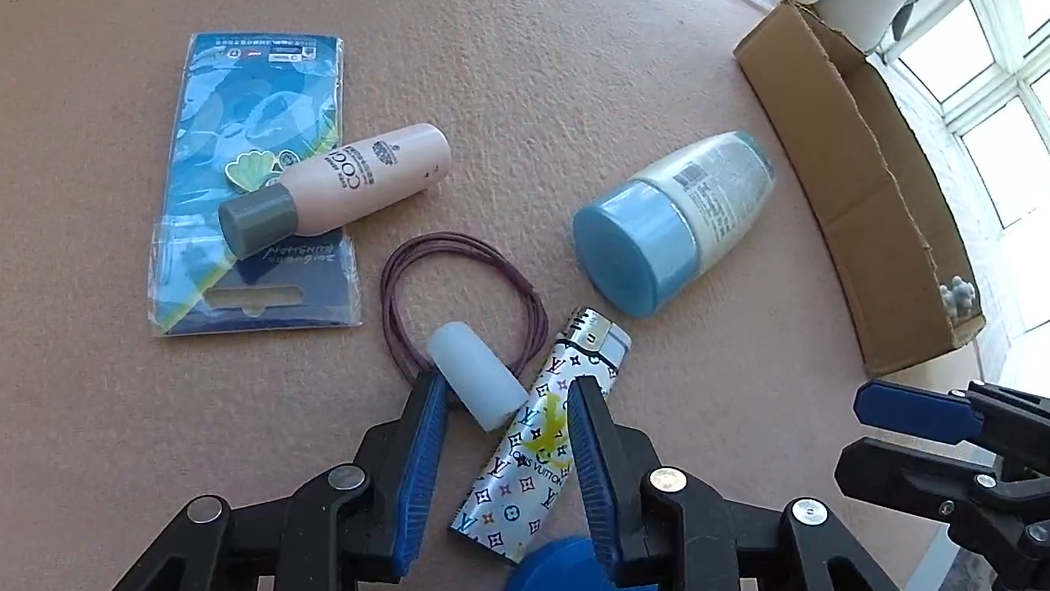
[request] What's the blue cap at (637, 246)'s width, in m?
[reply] Looks like 0.038 metres.
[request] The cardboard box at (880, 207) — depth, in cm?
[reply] 21.3 centimetres.
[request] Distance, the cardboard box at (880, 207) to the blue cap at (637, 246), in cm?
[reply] That's roughly 18.7 centimetres.
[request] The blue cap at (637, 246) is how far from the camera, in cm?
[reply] Estimated at 14.6 centimetres.
